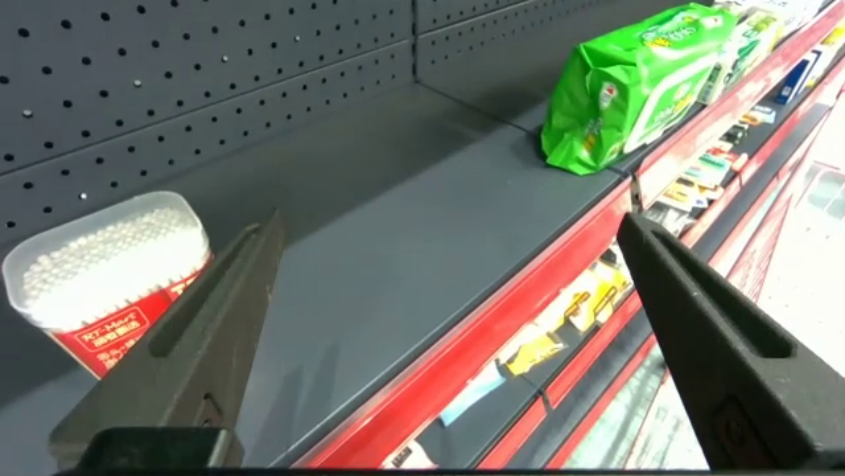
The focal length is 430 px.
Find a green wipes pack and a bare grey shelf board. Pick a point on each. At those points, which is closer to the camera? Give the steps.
Green wipes pack: at (634, 86), depth ≈ 33.3 cm
Bare grey shelf board: at (395, 198), depth ≈ 38.7 cm
Compare the depths: 33.3 < 38.7
Answer: green wipes pack
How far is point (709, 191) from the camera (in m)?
1.01
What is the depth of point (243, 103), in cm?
43.0
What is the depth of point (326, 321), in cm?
29.3
